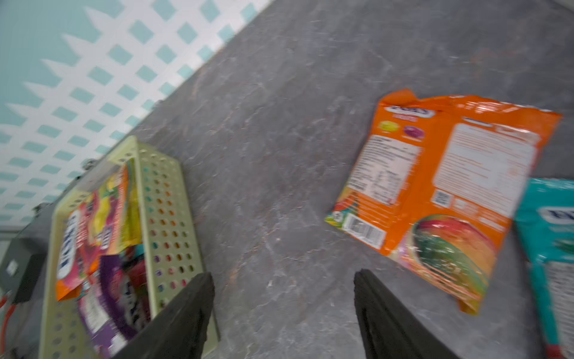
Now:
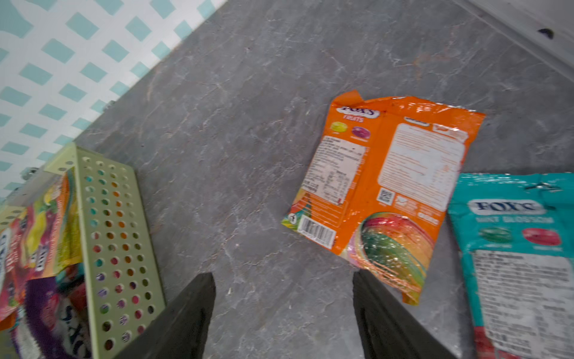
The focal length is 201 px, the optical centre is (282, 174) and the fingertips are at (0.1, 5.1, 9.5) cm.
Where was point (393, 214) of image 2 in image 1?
[451, 217]
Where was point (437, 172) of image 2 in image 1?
[502, 175]
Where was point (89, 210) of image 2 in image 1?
[146, 198]
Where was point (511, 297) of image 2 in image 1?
out of view
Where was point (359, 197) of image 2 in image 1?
[412, 198]
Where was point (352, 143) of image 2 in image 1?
[404, 142]
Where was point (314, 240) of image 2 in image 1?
[361, 239]
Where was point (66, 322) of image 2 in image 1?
[127, 296]
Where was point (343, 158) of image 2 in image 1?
[394, 158]
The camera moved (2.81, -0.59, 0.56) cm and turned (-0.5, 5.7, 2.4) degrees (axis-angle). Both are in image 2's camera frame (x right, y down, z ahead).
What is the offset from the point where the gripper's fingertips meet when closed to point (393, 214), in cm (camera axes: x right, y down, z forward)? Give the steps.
Same point in image 1: (451, 217)
Lens distortion: small
With the camera's turn undone = (451, 217) rotated by (0.5, -5.7, -2.4) degrees = (421, 206)
Parallax in x = 421 - 393 = 28 px
Pixels from centre = 421 - 282 = 139 px
Depth = (focal length × move right - pixels from centre × move ahead) / parallax = (201 × 2.81 - 139 × 0.56) / 28 = (564.81 - 77.84) / 28 = 486.97 / 28 = 17.4 cm
Right of the camera ≈ 9.6 cm
Down from the camera ≈ 3.2 cm
From the fingertips = (right, down, depth) - fingertips = (9.6, 3.2, 17.4) - (0.1, 5.1, 9.5) = (9.5, -1.9, 7.9) cm
Is that point where the fingertips would close? no
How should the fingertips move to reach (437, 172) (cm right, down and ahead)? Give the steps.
Same point in image 1: (502, 175)
Lens distortion: small
With the camera's turn undone = (502, 175) rotated by (0.5, -5.7, -2.4) degrees = (462, 165)
Parallax in x = 462 - 437 = 25 px
Pixels from centre = 462 - 282 = 180 px
Depth = (focal length × move right - pixels from centre × move ahead) / parallax = (201 × 2.81 - 180 × 0.56) / 25 = (564.81 - 100.8) / 25 = 464.01 / 25 = 18.6 cm
Right of the camera = (x - centre x) × depth / focal length = (437 - 282) × 18.6 / 201 = 14.3 cm
Down from the camera = (y - centre y) × depth / focal length = (172 - 174) × 18.6 / 201 = -0.2 cm
From the fingertips = (right, down, depth) - fingertips = (14.3, -0.2, 18.6) - (0.1, 5.1, 9.5) = (14.2, -5.3, 9.1) cm
Is that point where the fingertips would close? no
